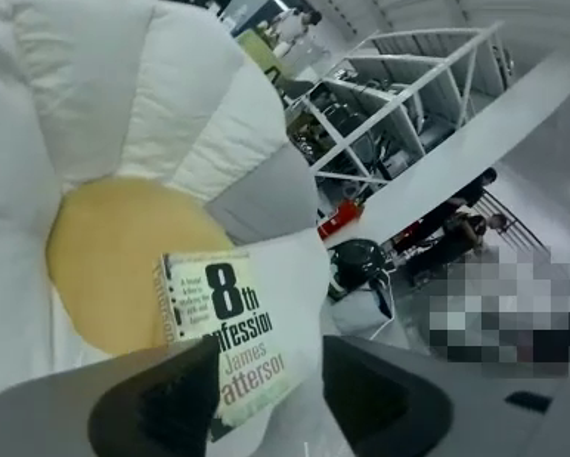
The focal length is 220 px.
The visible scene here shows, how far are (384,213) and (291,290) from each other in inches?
49.48

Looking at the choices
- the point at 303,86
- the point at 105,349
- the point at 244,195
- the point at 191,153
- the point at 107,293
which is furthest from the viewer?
the point at 303,86

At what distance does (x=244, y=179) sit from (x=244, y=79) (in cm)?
26.6

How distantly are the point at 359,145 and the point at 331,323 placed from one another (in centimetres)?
127.8

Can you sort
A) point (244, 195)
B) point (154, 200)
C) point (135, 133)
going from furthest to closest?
point (244, 195), point (154, 200), point (135, 133)

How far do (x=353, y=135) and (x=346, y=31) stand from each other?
575.9 centimetres

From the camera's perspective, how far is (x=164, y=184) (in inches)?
19.04

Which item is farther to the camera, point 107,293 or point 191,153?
point 191,153

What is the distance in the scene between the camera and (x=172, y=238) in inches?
15.95

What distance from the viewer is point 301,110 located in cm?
279.6

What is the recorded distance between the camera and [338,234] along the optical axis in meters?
1.661

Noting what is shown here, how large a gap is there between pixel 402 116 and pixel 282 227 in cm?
132.1

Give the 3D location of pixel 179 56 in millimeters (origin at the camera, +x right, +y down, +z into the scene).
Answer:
(-203, -340, 348)

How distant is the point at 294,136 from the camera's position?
2.305 metres

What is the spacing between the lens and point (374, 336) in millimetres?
1169

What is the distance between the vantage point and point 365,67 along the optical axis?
2368 mm

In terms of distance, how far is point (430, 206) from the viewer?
1.454m

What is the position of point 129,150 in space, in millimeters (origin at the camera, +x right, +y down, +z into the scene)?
(-311, -159, 375)

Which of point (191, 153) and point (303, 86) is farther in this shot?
point (303, 86)

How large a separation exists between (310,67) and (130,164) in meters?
6.506

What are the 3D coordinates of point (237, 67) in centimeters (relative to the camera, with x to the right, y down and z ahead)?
(-11.4, -40.2, 47.7)

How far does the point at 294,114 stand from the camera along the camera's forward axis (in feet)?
9.388

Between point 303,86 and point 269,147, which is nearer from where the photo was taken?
point 269,147
